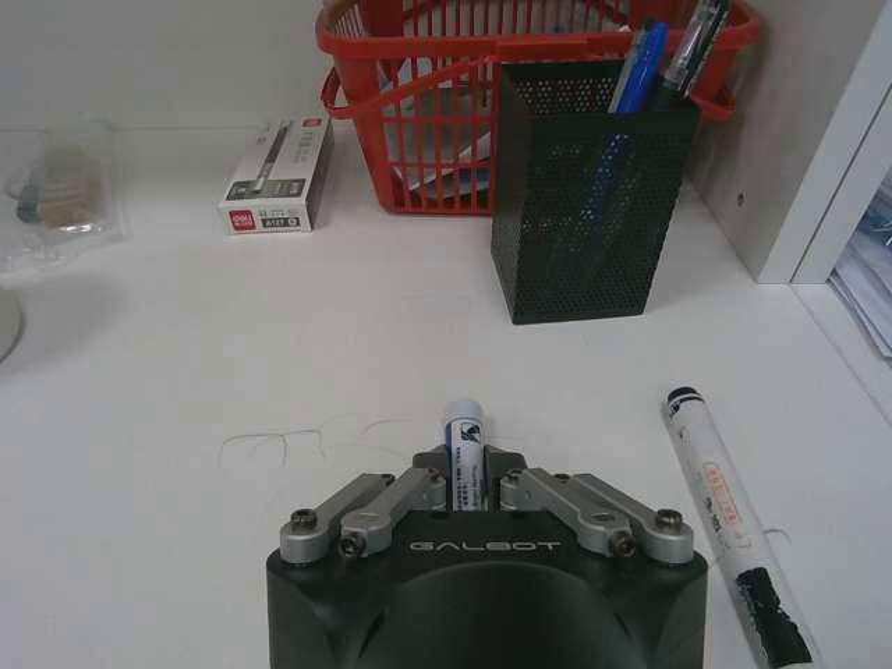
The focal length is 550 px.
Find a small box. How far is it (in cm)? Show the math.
Position in the image: (276, 173)
Opposite edges: (233, 174), (325, 174)
Size in the image = 325 - 233 = 92 px
Actual size ~ 6.3 cm
Distance from the camera = focal length * actual size / size in the image = 550 * 6.3 / 92 = 37.7 cm
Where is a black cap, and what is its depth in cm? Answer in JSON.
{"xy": [682, 393], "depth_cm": 23.3}
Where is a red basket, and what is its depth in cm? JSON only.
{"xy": [555, 48], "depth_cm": 27.2}
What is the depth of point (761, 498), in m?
0.21
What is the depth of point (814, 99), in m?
0.26
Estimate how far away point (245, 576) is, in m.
0.20
